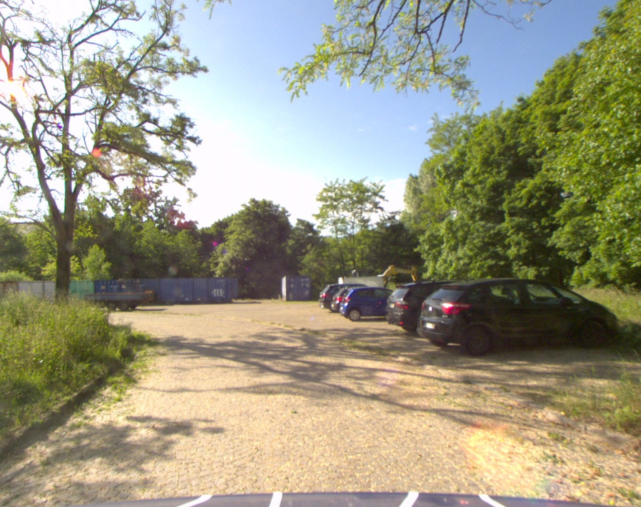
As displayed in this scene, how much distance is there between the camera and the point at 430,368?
826 centimetres

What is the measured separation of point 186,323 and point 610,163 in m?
17.7

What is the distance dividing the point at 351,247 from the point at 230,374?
47.4m

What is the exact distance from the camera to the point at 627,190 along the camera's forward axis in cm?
1270

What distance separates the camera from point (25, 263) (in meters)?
51.7

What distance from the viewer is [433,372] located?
305 inches

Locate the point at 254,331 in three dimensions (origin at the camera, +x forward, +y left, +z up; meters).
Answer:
(15.14, 2.62, -3.02)

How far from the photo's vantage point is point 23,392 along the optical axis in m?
4.81

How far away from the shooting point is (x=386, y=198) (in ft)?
180

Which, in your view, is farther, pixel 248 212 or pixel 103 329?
pixel 248 212

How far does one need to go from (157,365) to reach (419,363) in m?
5.86

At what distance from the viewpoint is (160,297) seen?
3807 centimetres

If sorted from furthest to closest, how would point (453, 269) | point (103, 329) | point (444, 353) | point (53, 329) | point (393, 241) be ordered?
point (393, 241)
point (453, 269)
point (103, 329)
point (444, 353)
point (53, 329)

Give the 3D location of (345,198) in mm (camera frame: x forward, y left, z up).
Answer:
(58346, -2955, 7515)

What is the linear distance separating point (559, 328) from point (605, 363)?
106 centimetres

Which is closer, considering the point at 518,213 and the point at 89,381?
the point at 89,381

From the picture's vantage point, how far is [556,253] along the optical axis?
26.6 meters

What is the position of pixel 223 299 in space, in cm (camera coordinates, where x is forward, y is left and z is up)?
(3892, 987, -461)

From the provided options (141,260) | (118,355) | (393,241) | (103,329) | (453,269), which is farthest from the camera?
(141,260)

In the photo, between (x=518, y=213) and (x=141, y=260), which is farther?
(x=141, y=260)

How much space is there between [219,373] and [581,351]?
807 cm

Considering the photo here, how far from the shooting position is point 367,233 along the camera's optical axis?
2015 inches

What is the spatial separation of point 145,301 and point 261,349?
23.7 meters
